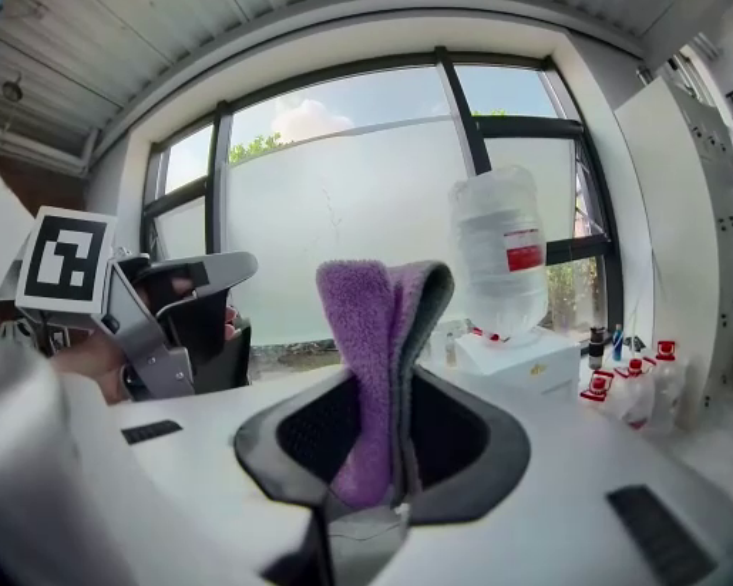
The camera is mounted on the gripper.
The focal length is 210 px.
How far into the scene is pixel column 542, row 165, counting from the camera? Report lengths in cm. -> 92.0 cm
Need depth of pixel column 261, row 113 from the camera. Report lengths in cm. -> 117.7 cm
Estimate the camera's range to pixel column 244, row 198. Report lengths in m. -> 1.247 m
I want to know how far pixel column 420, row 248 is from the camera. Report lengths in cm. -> 111.6 cm
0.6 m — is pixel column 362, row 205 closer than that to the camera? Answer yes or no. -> no
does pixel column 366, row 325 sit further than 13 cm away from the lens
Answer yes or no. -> no
